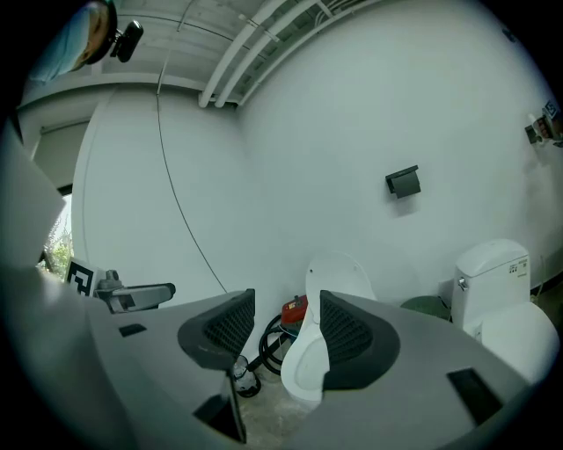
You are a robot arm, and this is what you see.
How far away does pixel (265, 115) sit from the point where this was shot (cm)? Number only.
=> 112.2
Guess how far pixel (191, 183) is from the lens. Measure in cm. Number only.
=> 88.3
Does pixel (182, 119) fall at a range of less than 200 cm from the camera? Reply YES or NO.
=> YES.
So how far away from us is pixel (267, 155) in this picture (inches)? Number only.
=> 47.7
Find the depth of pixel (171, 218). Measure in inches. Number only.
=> 29.0
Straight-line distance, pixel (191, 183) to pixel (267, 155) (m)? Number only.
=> 0.744
